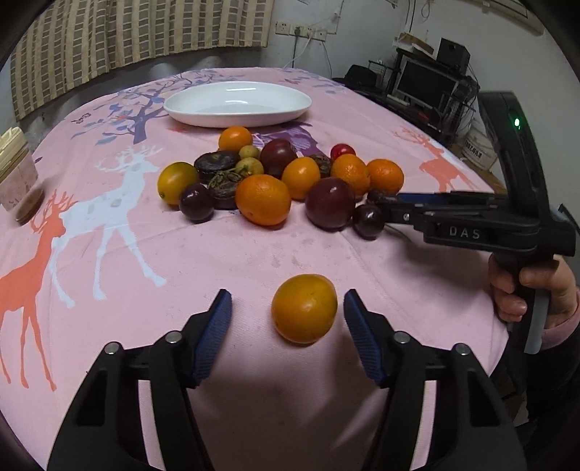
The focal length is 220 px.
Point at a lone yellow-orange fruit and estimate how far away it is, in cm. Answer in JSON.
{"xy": [303, 308], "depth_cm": 10.3}
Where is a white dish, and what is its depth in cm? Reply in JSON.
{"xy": [237, 103], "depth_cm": 36.2}
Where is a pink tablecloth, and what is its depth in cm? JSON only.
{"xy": [236, 261], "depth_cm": 15.1}
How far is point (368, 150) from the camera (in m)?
0.294
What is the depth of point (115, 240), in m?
0.145
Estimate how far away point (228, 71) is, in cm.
58.2
